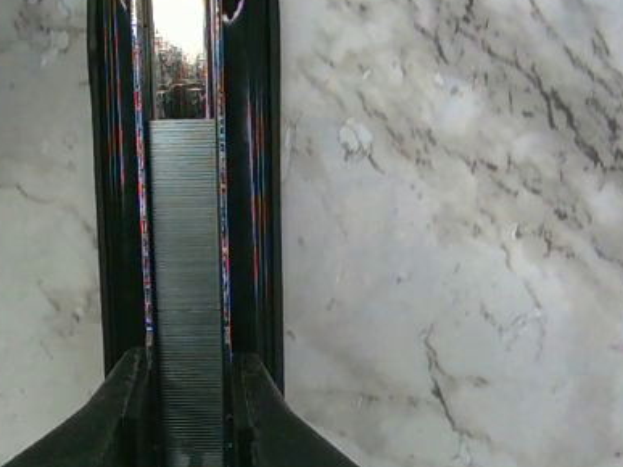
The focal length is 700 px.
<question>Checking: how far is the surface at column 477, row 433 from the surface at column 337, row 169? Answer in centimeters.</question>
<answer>7.3 centimeters</answer>
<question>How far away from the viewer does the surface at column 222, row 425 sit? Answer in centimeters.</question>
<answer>13.8 centimeters</answer>
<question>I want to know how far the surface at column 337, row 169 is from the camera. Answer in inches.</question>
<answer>6.2 inches</answer>
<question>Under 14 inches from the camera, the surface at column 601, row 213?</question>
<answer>yes</answer>
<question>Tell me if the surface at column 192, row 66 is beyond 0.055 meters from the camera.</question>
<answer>yes</answer>
